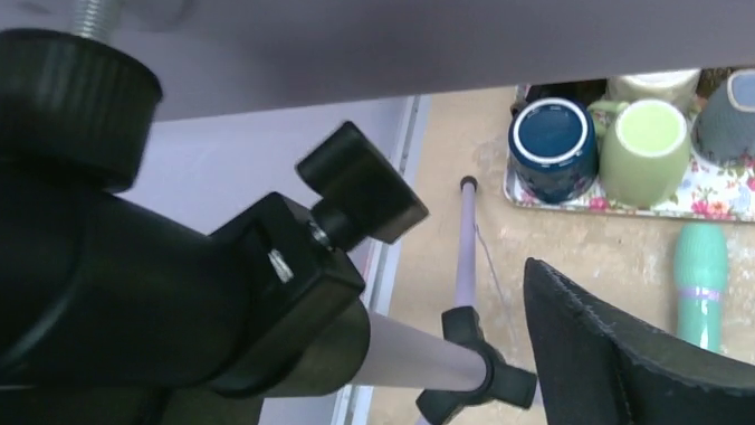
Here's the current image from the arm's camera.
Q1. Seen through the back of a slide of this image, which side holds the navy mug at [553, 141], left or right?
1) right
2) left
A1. 2)

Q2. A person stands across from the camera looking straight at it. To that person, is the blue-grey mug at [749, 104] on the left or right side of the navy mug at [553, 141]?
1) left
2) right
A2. 1)

